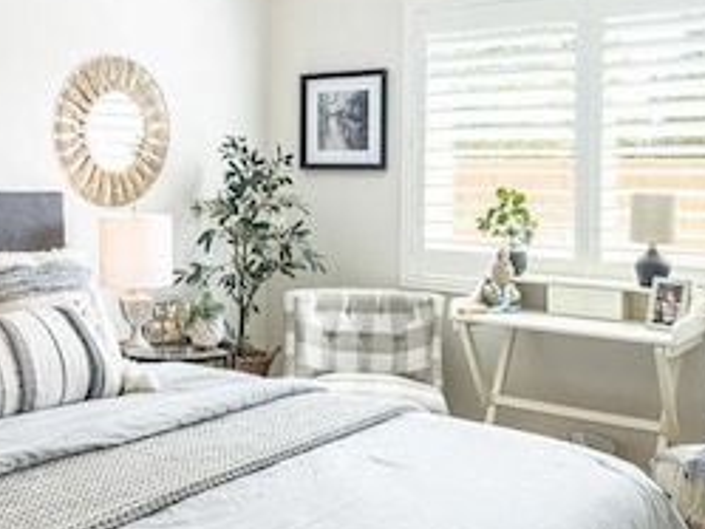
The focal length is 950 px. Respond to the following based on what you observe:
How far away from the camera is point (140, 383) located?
2735mm

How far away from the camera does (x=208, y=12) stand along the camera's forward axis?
458cm

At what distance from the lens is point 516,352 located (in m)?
4.35

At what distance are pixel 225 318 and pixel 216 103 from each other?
106cm

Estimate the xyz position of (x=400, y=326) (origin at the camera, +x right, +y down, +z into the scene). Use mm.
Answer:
(195, 270, 4247)

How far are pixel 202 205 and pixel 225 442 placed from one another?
239cm

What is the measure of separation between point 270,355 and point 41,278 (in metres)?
1.58

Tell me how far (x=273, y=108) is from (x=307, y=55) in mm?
339

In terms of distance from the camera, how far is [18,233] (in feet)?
11.5

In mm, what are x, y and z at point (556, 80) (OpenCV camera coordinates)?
(851, -789, 4205)

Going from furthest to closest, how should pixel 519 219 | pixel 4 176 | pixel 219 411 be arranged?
pixel 519 219 > pixel 4 176 > pixel 219 411

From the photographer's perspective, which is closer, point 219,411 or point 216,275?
point 219,411

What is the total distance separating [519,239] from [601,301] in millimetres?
476

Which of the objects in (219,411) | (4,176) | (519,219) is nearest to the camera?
(219,411)

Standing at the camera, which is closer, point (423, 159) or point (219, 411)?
point (219, 411)

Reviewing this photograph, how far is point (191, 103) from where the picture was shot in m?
4.49

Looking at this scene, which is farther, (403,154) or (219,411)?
(403,154)

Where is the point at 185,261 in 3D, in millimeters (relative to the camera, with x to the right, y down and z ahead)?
(-804, -15, 4488)

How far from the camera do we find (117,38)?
160 inches

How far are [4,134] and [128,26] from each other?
2.85 ft

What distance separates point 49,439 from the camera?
2.09 meters

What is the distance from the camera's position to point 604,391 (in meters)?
4.17

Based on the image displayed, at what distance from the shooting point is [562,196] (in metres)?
4.23
